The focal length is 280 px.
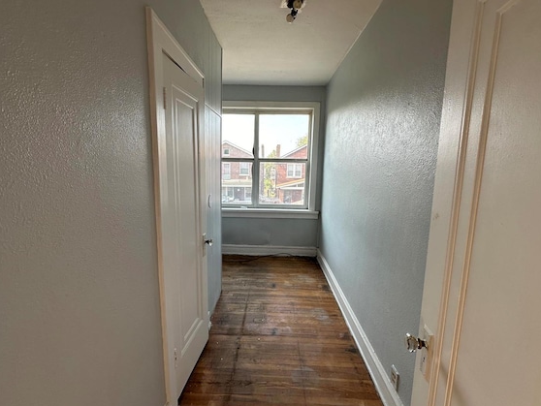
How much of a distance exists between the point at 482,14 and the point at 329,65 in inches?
99.9

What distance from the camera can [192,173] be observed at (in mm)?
1740

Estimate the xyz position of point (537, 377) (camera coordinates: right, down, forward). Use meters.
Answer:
(0.51, 0.33, 0.54)

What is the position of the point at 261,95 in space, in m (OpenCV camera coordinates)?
(-0.13, -1.51, 3.92)

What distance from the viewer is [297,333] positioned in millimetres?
2317

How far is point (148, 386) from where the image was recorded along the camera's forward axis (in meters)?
1.25

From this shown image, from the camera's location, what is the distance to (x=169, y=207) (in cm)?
138

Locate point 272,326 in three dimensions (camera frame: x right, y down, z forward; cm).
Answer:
(2, 106, 242)

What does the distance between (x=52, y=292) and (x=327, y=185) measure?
3.25 metres

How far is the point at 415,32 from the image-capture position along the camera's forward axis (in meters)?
1.36

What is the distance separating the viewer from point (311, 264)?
12.8ft

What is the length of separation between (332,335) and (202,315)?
107 cm

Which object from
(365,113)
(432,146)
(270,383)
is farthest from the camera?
(365,113)

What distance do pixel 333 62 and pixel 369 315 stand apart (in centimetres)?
245

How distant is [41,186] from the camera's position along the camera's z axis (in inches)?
24.9

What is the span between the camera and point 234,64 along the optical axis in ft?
10.0

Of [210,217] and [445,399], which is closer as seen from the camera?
[445,399]

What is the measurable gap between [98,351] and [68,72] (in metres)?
0.81

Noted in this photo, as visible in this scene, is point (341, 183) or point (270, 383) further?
point (341, 183)

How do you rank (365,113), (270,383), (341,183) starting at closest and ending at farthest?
1. (270,383)
2. (365,113)
3. (341,183)

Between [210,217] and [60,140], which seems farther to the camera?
[210,217]

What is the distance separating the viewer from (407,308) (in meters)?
1.42

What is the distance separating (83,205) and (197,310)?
4.51 ft
